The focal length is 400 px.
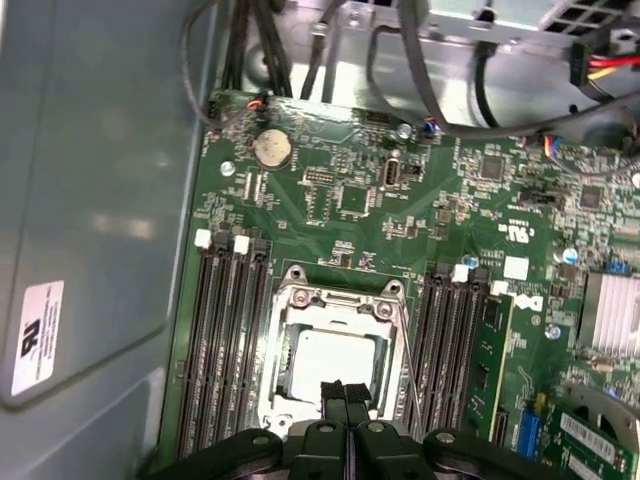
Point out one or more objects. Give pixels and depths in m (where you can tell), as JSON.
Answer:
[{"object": "cover", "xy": [335, 298], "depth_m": 0.215}, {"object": "wire lever", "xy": [408, 359]}, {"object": "cpu", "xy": [335, 361], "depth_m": 0.214}]

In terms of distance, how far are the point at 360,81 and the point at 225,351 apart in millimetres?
174

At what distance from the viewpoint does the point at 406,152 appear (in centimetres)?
22.1

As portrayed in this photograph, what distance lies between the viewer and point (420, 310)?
0.220 metres

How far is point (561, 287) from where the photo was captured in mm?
221

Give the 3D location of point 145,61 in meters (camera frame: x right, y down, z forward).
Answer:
(-0.067, -0.070, 0.150)

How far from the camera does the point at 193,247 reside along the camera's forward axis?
8.69 inches

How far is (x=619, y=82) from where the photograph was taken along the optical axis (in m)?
0.220

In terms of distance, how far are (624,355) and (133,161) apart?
0.268 meters

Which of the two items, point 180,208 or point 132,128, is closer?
point 132,128

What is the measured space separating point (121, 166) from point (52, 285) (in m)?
0.051

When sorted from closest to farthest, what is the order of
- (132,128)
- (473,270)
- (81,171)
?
(81,171) → (132,128) → (473,270)

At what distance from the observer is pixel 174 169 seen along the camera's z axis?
0.642ft

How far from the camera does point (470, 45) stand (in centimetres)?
23.2

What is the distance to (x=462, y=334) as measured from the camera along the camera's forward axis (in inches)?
8.58

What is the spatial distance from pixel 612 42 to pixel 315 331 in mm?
213

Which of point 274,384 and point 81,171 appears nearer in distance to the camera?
point 81,171

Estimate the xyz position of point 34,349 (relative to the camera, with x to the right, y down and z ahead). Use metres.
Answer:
(-0.082, 0.030, 0.112)
